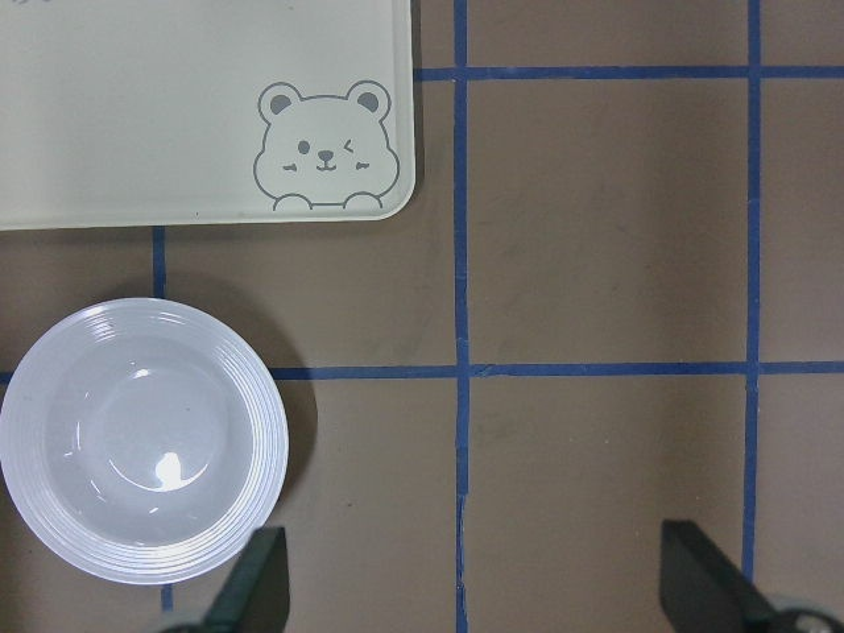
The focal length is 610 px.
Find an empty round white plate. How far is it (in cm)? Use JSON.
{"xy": [139, 441], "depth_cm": 49.5}
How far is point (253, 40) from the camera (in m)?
0.487
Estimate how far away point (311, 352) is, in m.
0.499
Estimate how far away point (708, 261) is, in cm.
49.8
